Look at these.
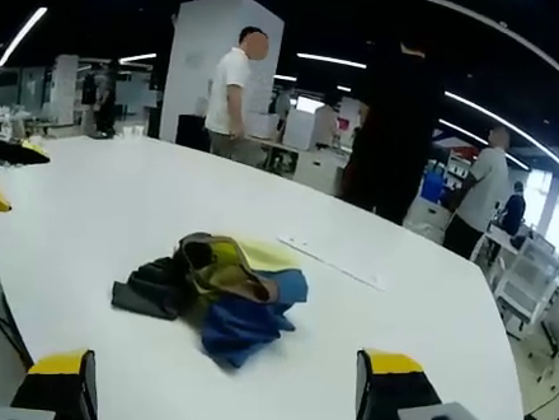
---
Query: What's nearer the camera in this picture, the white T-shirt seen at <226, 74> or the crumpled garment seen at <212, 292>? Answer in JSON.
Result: {"value": "crumpled garment"}
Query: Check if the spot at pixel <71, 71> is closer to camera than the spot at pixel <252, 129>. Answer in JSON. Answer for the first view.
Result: {"value": false}
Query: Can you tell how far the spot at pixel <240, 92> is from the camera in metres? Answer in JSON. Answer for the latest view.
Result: {"value_m": 1.84}
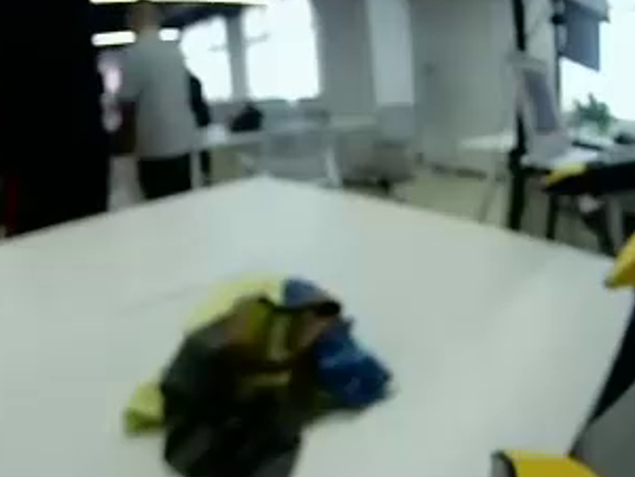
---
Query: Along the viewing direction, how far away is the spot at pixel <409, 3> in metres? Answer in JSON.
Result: {"value_m": 4.74}
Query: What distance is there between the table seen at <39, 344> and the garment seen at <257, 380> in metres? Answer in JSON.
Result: {"value_m": 0.34}
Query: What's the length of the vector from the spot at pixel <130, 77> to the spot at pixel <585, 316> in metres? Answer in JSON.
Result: {"value_m": 2.14}
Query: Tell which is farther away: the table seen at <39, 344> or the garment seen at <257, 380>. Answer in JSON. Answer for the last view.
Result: {"value": "table"}
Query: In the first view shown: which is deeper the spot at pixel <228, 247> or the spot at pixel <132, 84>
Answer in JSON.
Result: {"value": "spot at pixel <132, 84>"}
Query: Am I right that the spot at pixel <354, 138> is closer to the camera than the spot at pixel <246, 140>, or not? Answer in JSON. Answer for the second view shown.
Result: {"value": false}
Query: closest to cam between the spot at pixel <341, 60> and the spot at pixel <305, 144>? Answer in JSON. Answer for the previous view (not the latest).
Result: {"value": "spot at pixel <305, 144>"}
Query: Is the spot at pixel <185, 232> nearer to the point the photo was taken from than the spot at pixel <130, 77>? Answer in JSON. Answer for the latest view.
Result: {"value": true}
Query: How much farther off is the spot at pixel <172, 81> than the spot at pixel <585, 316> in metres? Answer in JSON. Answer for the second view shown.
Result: {"value_m": 1.53}
